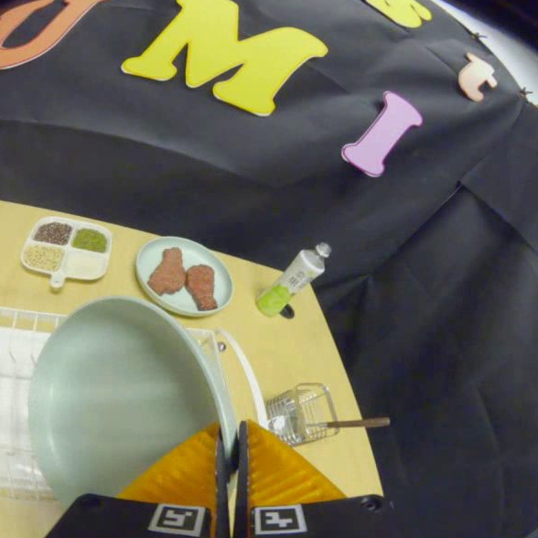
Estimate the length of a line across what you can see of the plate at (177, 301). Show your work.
Real size ≈ 21.6 cm
Opposite edges: (136, 257), (231, 297)
Size in the image = √((231 − 136)² + (297 − 257)²) = 103 px
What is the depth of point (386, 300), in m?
1.00
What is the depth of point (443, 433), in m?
0.70
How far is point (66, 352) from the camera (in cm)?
18.4
